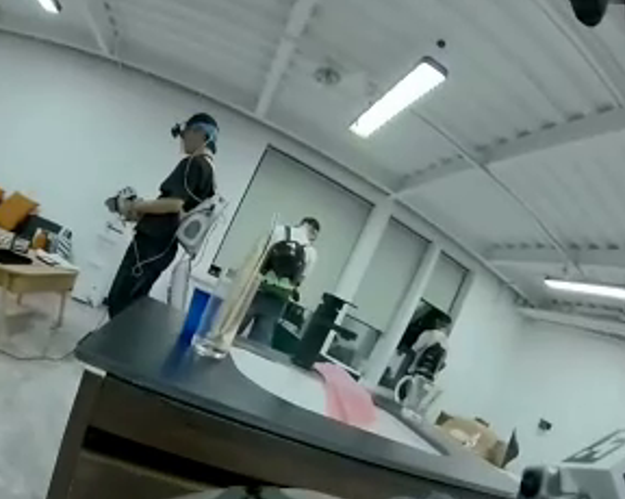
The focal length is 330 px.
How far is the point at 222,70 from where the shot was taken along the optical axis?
3437 mm

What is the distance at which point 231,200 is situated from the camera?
12.500 ft

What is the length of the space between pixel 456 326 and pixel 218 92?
4.354 metres

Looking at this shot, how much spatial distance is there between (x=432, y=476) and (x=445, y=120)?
10.220 feet

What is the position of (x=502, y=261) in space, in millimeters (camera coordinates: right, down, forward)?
(2587, 71, 4406)

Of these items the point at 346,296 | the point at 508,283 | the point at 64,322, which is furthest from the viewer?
the point at 508,283

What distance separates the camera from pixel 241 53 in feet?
10.050

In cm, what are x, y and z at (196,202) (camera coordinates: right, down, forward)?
(-63.6, -28.0, 179.7)

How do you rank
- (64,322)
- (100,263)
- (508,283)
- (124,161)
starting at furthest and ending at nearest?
(508,283), (124,161), (100,263), (64,322)

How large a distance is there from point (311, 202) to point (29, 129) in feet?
11.409

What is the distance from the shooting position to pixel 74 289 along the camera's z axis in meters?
2.825

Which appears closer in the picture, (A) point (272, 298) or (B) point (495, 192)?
(A) point (272, 298)

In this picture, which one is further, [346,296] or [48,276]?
[346,296]

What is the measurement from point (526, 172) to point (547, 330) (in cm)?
291.8

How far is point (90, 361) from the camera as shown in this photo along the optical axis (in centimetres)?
22.4

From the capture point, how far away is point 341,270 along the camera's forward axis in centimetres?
429.7

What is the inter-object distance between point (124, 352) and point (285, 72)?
341.5 centimetres

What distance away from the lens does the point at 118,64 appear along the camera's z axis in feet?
11.076

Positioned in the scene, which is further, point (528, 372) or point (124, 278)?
point (528, 372)

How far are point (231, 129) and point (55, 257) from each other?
2.505 metres

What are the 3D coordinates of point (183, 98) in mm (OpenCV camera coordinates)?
(-1411, -1819, 3635)

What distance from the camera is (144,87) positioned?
347.8 centimetres

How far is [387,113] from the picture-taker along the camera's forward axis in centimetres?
266.4
